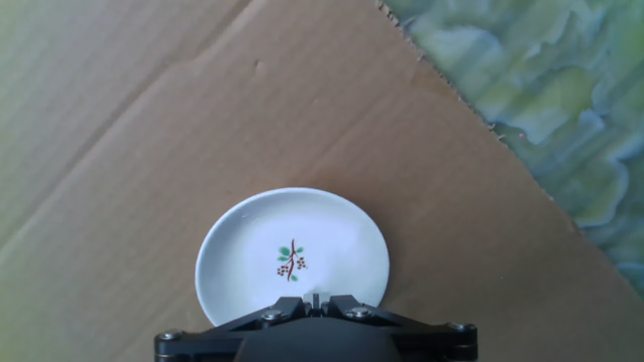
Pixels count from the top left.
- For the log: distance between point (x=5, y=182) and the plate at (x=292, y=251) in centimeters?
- 14cm.
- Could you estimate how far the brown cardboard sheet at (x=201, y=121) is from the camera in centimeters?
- 22cm.
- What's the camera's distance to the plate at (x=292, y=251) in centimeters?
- 24cm.
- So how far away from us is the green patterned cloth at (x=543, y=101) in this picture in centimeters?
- 25cm.
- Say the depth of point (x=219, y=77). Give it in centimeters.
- 22cm.
